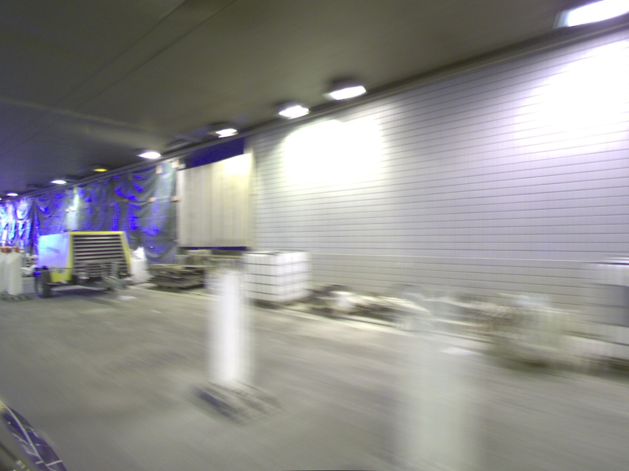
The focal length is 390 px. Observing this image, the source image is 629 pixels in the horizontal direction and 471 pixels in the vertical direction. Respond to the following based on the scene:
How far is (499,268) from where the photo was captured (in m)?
6.22

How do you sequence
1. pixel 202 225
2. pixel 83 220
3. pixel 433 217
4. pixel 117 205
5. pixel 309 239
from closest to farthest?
1. pixel 433 217
2. pixel 309 239
3. pixel 202 225
4. pixel 117 205
5. pixel 83 220

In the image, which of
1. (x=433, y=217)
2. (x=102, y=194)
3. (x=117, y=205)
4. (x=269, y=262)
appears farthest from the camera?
(x=102, y=194)

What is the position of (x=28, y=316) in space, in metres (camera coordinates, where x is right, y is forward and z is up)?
(-5.58, 7.97, -1.55)

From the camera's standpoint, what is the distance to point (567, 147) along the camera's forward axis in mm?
5607

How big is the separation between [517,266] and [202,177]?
9.47m

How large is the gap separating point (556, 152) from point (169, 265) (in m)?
10.1

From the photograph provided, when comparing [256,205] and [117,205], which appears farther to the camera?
[117,205]

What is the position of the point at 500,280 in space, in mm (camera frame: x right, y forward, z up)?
(3005, 6209, -708)

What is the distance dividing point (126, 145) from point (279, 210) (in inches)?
251

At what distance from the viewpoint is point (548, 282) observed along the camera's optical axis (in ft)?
18.6

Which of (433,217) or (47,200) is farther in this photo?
(47,200)

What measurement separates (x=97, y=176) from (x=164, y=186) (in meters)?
6.00

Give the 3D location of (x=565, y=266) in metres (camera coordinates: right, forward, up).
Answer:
(3.68, 5.57, -0.44)

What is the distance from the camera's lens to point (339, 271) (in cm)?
859

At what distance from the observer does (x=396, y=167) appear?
768cm

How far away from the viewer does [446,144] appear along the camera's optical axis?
22.7 feet

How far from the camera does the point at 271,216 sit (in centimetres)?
1026

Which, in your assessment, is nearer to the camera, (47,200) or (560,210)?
(560,210)

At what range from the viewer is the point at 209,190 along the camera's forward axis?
12144 millimetres

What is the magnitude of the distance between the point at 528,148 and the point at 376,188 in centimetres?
293

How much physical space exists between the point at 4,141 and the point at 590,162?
49.3ft

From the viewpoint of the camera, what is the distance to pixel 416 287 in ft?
23.1
